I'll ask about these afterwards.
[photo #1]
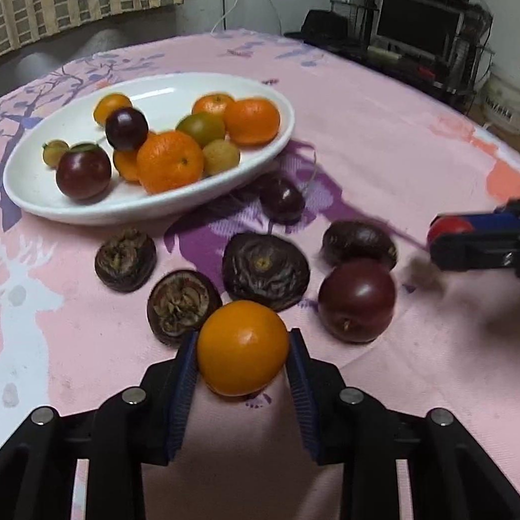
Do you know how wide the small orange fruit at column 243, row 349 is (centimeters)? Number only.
3.4

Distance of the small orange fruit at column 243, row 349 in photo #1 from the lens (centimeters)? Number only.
10.1

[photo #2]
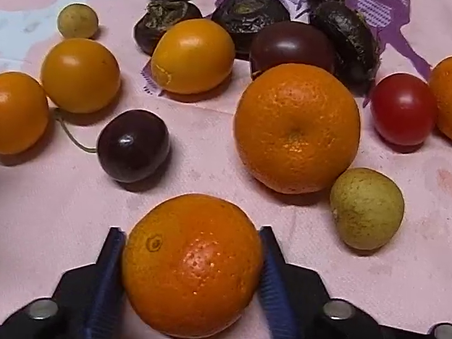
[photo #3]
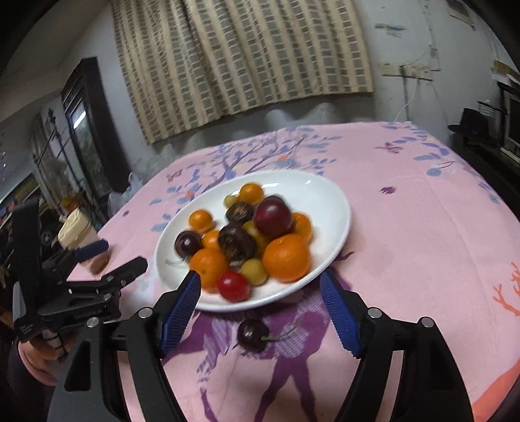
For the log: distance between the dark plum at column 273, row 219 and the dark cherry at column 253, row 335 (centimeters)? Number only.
10.4

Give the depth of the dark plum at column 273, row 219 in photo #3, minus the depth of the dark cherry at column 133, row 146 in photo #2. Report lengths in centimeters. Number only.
4.6

